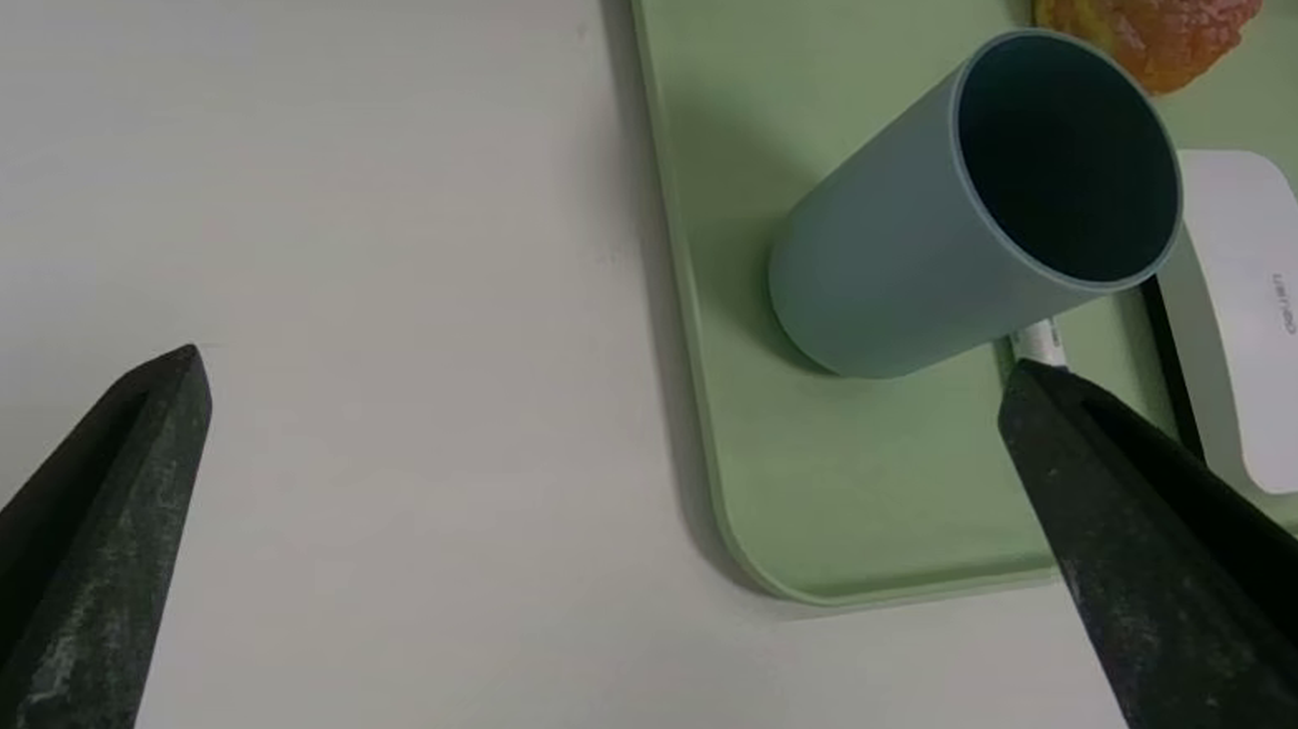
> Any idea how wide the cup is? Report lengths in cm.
Roughly 6.7 centimetres.
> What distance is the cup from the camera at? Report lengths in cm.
Roughly 26.4 centimetres.
